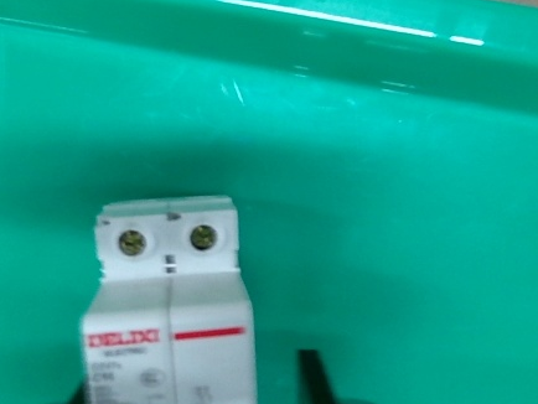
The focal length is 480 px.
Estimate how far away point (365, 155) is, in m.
0.160
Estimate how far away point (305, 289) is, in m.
0.168
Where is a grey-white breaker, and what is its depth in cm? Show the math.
Position in the image: (166, 309)
Opposite edges: (83, 352), (254, 343)
Span in the image = sqrt((254 - 83)^2 + (352 - 343)^2) = 171 px
Real span ≈ 4.0 cm
Distance = focal length * real span / span in the image = 480 * 4.0 / 171 = 11.2 cm
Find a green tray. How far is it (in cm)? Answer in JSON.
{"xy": [399, 146], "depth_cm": 15.9}
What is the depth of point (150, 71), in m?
0.158
